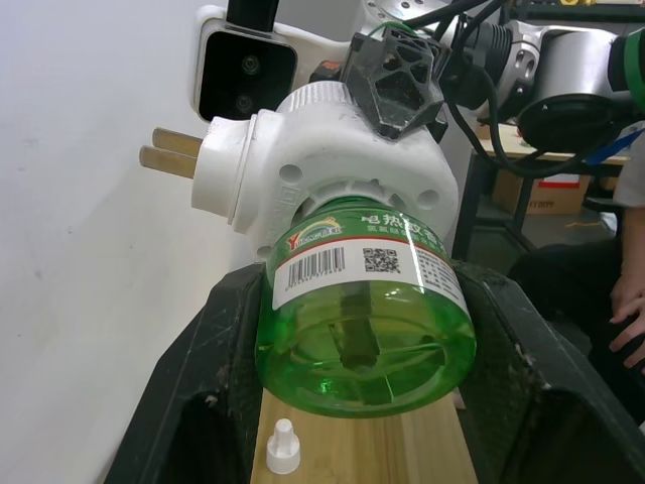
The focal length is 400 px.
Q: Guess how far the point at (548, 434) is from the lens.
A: 6.0 centimetres
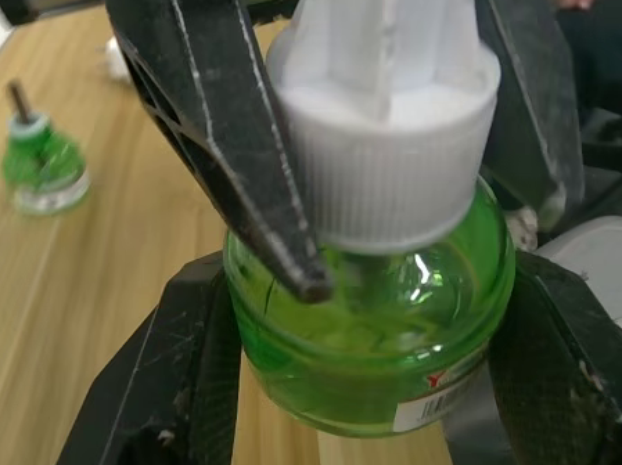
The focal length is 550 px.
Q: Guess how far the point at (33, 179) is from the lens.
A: 30.2 centimetres
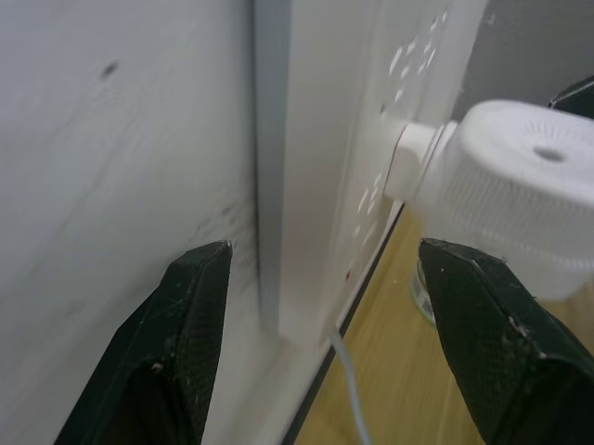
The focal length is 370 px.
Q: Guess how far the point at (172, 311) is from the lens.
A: 6.5 centimetres
